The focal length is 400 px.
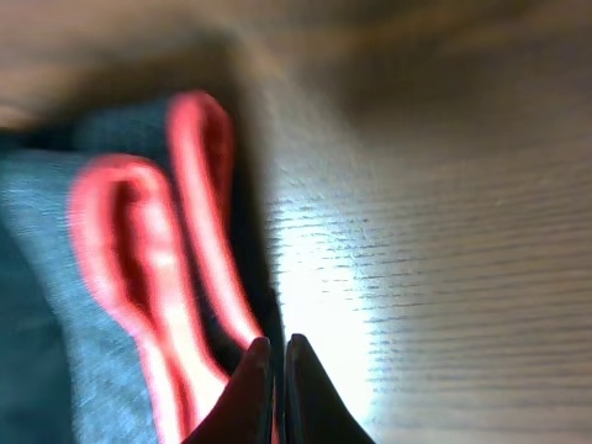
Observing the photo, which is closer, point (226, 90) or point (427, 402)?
point (226, 90)

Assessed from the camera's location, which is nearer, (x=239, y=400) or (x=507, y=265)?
(x=239, y=400)

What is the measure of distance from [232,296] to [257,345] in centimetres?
6.6

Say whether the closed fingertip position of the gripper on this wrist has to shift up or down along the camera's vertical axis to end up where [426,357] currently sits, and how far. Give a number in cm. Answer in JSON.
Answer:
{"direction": "down", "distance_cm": 2.4}

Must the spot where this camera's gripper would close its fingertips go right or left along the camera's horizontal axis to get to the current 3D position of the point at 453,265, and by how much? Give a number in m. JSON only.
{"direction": "right", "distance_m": 0.066}

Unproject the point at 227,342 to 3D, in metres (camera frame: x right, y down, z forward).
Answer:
(-0.027, 0.047, 0.154)

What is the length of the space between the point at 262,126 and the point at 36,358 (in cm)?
16.0

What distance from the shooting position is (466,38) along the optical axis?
0.134m

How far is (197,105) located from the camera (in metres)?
0.139

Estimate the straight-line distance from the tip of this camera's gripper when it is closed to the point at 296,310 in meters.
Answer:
0.083

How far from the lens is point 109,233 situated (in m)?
0.140

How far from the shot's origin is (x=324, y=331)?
179 millimetres

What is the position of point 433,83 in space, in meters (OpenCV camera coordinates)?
(0.048, -0.048, 0.140)

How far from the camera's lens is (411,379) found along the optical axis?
181 mm

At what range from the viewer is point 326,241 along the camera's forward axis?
165 mm

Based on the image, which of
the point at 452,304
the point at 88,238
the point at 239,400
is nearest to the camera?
the point at 239,400

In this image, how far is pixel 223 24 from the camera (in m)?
0.143

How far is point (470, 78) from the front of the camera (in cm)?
13.8

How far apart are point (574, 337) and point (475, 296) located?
42 millimetres

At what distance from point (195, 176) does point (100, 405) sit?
0.110 meters

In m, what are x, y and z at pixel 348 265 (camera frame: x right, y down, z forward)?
(0.022, 0.018, 0.167)

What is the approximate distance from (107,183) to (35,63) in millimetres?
67

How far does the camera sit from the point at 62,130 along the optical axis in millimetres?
164

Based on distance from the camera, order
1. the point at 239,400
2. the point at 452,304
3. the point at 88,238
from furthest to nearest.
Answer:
1. the point at 452,304
2. the point at 88,238
3. the point at 239,400

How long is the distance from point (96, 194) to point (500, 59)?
145 mm

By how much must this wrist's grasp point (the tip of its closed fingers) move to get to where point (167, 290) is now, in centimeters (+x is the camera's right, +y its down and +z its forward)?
(-4.3, -0.9, 5.1)

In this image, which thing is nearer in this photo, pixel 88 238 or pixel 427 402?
pixel 88 238
